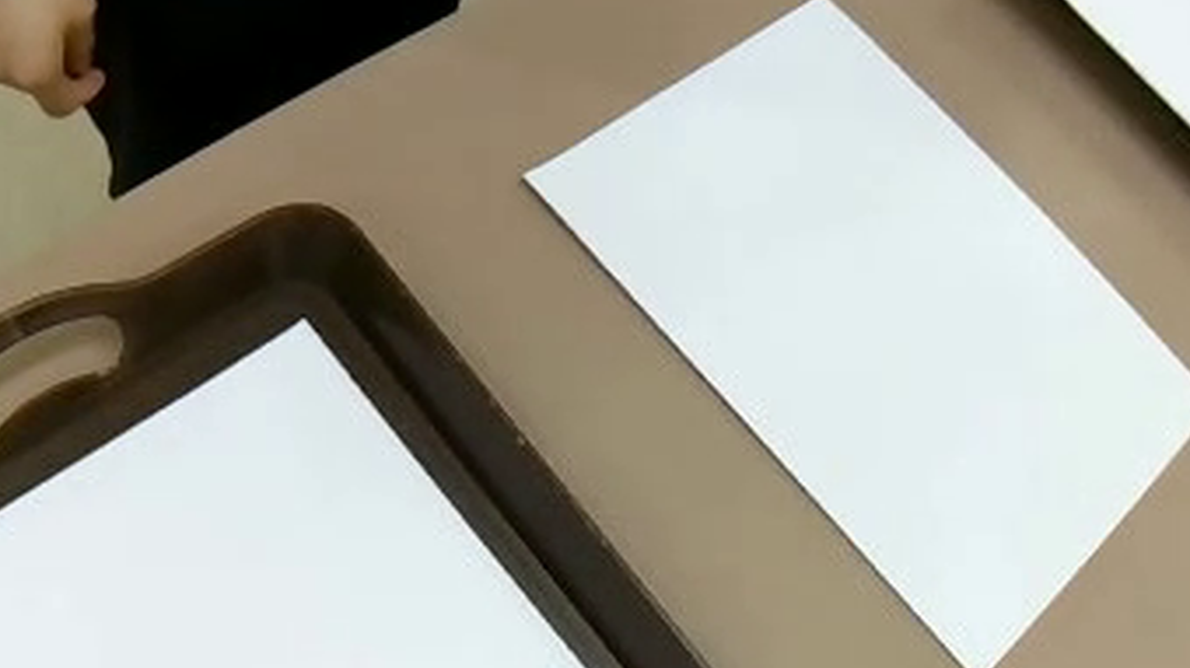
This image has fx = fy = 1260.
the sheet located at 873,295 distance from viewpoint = 56.9 centimeters
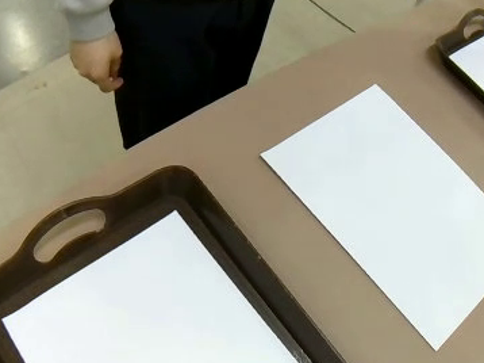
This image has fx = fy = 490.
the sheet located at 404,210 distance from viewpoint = 56.6 centimeters
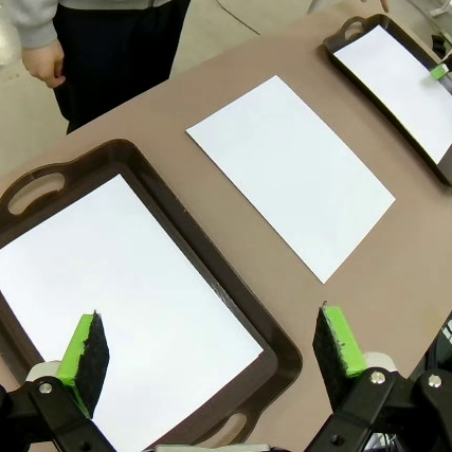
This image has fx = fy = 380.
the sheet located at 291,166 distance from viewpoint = 56.9 centimeters
